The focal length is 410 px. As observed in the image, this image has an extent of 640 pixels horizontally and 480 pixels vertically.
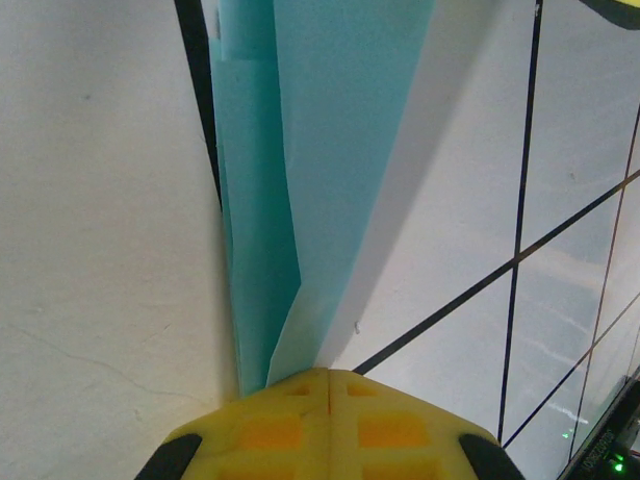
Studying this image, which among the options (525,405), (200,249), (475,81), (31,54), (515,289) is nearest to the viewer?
(31,54)

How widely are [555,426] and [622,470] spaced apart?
0.129 meters

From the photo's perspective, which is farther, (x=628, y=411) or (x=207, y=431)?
(x=628, y=411)

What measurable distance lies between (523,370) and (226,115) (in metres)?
0.173

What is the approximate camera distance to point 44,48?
49 mm

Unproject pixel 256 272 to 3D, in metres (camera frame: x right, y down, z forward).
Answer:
(-0.012, 0.006, 0.076)

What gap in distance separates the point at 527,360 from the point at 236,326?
151 millimetres

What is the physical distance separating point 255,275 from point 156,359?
0.072 feet

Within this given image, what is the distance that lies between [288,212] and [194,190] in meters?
0.019

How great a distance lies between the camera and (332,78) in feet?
0.250

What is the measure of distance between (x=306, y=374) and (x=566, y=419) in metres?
0.237

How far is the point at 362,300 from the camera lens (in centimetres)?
9.9

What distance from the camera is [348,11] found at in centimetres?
7.4

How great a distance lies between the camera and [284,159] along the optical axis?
0.244ft

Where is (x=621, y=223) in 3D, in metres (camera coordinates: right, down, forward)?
(0.157, -0.009, 0.213)

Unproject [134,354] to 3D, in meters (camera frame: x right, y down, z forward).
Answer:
(-0.030, 0.019, 0.066)

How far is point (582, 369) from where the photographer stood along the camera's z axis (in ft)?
0.790

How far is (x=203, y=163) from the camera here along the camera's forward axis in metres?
0.065

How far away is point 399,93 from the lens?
8.8 centimetres

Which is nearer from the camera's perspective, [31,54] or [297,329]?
[31,54]

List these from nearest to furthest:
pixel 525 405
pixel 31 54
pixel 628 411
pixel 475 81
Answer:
pixel 31 54 < pixel 475 81 < pixel 525 405 < pixel 628 411

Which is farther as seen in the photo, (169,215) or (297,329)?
(297,329)

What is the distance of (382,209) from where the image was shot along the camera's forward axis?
3.71 inches
